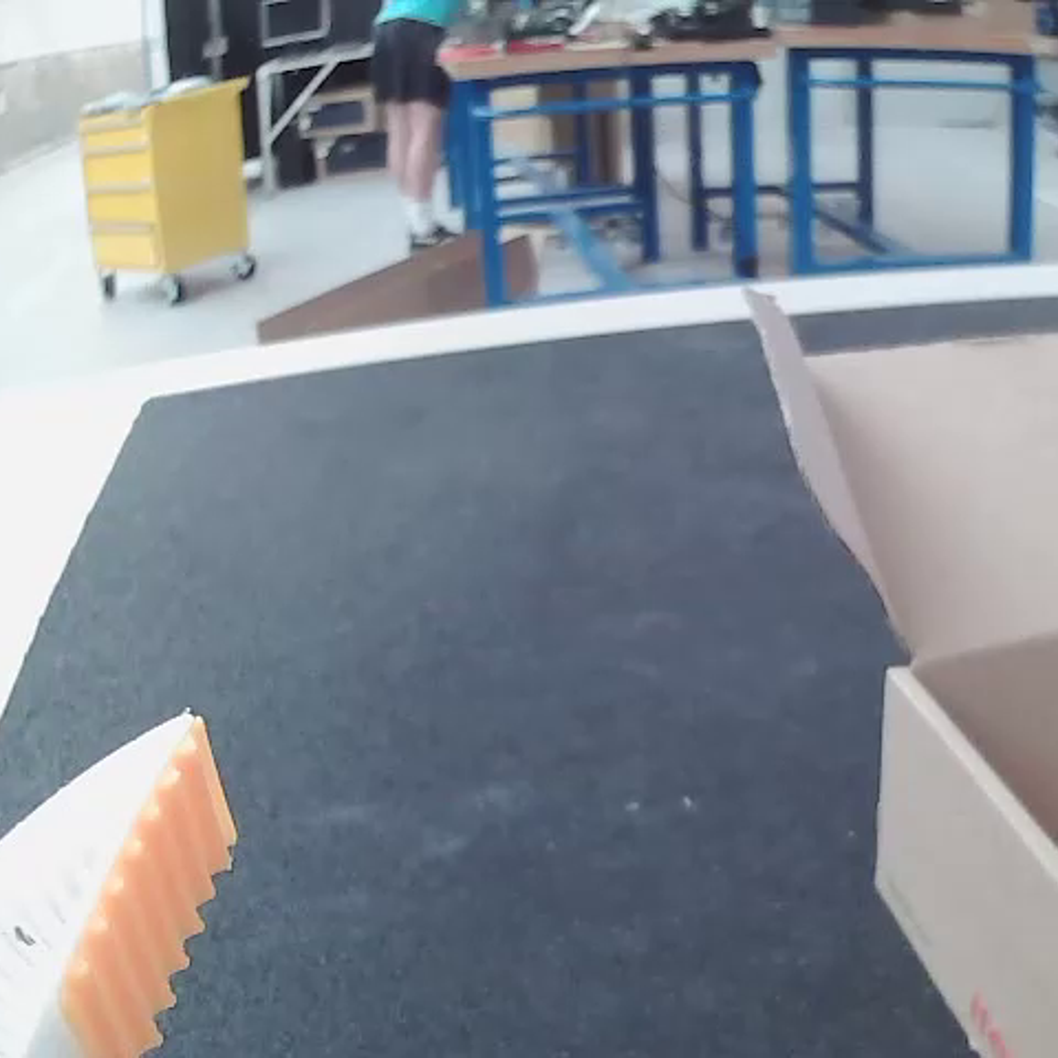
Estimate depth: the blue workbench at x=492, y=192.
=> 296.0 centimetres
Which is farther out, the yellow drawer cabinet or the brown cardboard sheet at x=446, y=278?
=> The yellow drawer cabinet
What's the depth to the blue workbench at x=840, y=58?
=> 294.2 centimetres
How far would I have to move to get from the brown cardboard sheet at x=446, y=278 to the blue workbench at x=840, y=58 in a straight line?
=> 119.5 centimetres
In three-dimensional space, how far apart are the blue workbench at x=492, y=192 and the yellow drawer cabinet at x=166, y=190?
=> 210.4 centimetres
